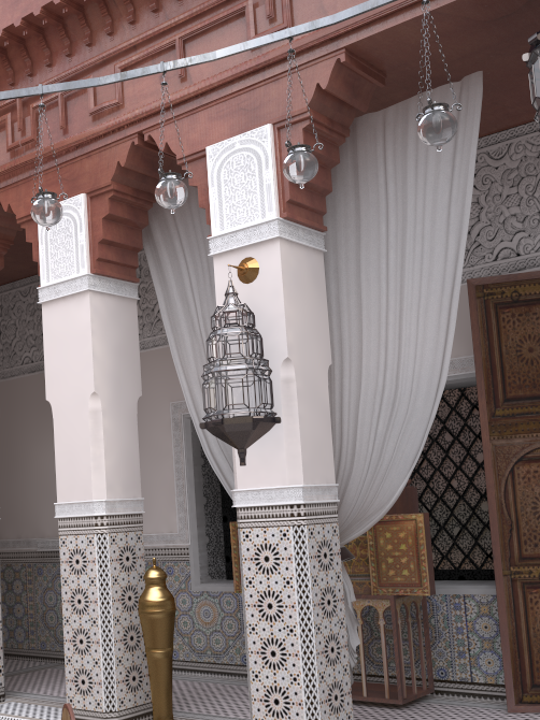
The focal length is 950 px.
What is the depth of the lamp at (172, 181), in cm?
226.6
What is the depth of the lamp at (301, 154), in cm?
213.9
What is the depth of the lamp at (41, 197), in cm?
234.9
